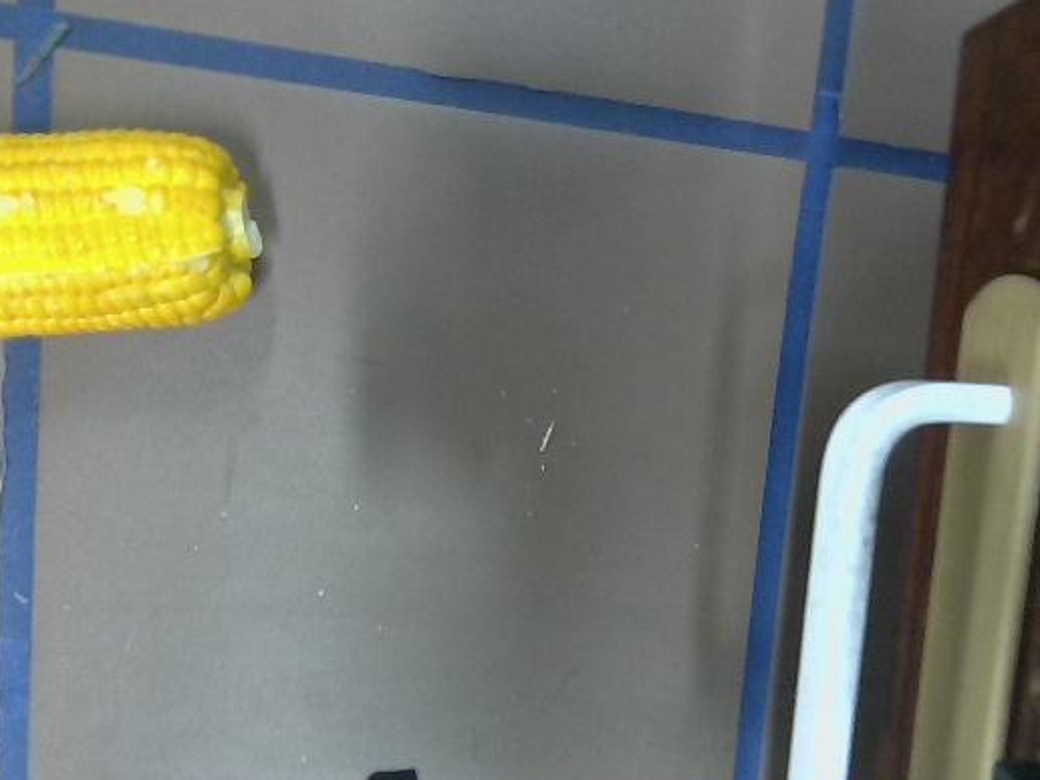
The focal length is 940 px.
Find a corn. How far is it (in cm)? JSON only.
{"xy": [107, 230], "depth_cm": 26.2}
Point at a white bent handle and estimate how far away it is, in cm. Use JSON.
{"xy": [887, 412], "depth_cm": 20.6}
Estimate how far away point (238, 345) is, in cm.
29.2
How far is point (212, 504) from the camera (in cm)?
30.0
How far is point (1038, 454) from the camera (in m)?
0.21
